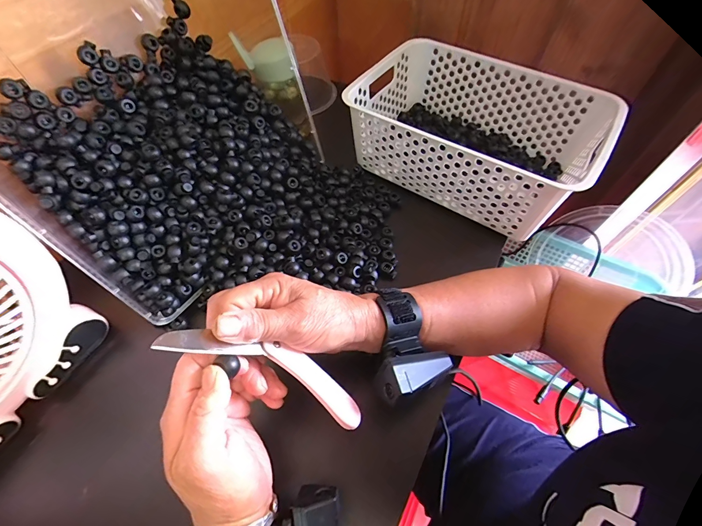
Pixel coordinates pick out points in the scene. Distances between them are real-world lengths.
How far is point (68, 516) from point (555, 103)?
0.74 m

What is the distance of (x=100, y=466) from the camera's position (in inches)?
13.79

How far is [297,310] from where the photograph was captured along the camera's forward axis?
243mm

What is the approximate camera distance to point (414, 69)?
536 millimetres

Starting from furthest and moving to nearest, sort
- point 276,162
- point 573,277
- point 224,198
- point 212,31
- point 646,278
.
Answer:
point 646,278 > point 212,31 > point 276,162 > point 224,198 > point 573,277

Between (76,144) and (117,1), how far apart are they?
183 millimetres

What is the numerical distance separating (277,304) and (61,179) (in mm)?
270

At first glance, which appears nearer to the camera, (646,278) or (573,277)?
(573,277)

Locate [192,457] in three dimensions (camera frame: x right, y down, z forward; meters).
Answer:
(-0.092, 0.113, 0.192)

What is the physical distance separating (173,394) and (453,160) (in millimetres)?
357

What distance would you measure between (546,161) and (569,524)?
1.518ft

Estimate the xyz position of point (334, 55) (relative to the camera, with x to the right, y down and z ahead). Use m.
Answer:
(-0.042, -0.541, 0.861)

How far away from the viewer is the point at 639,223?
1.922 feet

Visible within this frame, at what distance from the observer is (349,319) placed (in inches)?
10.35

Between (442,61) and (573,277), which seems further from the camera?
(442,61)

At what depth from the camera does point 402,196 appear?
481 mm

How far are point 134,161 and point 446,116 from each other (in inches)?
18.64

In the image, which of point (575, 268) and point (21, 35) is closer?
point (21, 35)

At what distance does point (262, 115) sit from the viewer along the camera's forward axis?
42.3 cm

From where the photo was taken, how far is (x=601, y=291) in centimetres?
29.3

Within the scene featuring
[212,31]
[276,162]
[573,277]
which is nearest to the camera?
[573,277]

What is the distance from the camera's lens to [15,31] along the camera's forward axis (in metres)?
0.32

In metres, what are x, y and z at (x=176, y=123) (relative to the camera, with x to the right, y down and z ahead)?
(-0.201, -0.161, 0.380)
